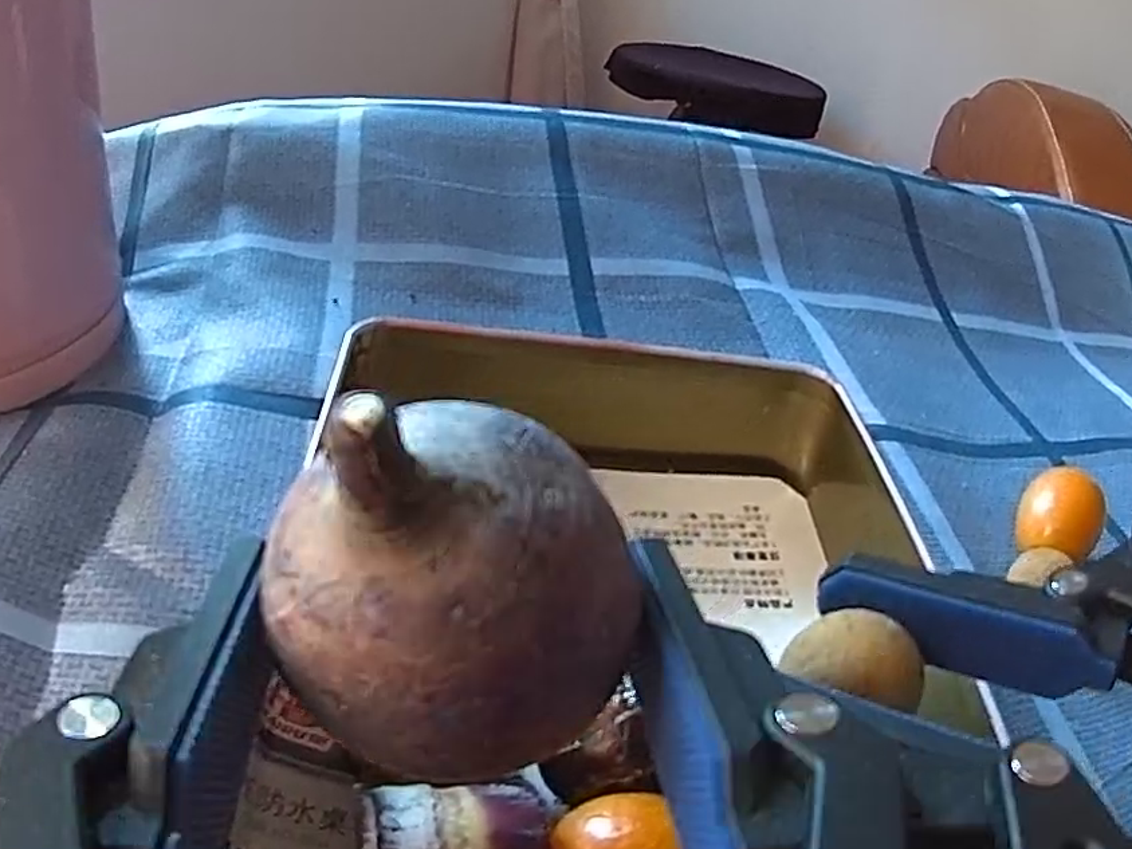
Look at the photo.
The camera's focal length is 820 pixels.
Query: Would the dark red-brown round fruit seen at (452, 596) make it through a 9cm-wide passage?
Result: yep
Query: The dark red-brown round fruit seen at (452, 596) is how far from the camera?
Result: approx. 8.4cm
